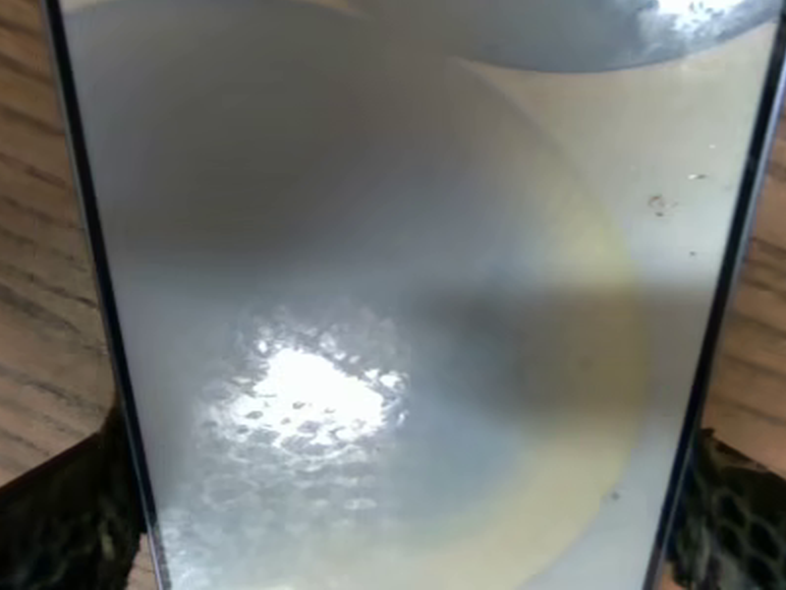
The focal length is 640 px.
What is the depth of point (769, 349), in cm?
9.1
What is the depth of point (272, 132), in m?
0.07
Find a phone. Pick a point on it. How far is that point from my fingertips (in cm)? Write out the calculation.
Where the fingertips would meet: pixel (406, 463), depth ≈ 9.5 cm
Phone: pixel (421, 85), depth ≈ 6.5 cm
Ahead = object depth - fingertip depth = 6.5 - 9.5 = -3.0 cm
Right of the fingertips ≈ 0.2 cm
Down from the fingertips ≈ -4.9 cm
Distance = √(ahead² + right² + down²) = √((-3.0)² + 0.2² + (-4.9)²) = 5.7 cm
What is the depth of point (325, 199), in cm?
7.0
